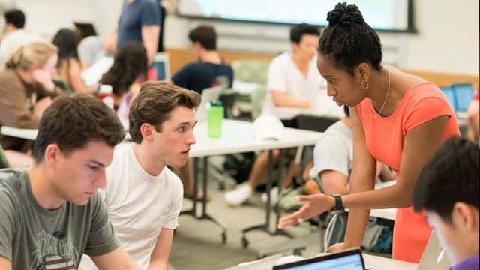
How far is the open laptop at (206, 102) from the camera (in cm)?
559.6
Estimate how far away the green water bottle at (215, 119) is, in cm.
478.1
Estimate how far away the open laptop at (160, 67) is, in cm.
774.2
